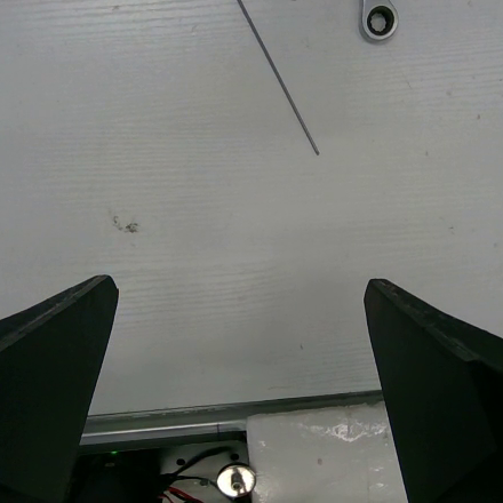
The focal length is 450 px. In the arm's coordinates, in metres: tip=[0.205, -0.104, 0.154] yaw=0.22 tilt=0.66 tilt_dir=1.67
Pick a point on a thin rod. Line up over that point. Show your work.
Thin rod: pixel (265, 52)
Going straight down, the gripper lands at: (227, 211)
Offset right in the image ≈ 0.024 m
Offset up in the image ≈ 0.097 m
Image right, in the arm's axes = (cos(yaw), sin(yaw)) = (cos(0.22), sin(0.22)) = (0.976, 0.218)
Image up, in the arm's axes = (-sin(yaw), cos(yaw)) = (-0.218, 0.976)
Move = offset right × image right + offset up × image up = 0.024 × (0.976, 0.218) + 0.097 × (-0.218, 0.976) = (0.002, 0.100) m
Goal = tip + move = (0.205, -0.104) + (0.002, 0.100) = (0.207, -0.004) m
Distance to move = √(0.002² + 0.100²) = 0.100 m
Already lined up (within 0.02 m)? 0.100 ≥ 0.02, so no
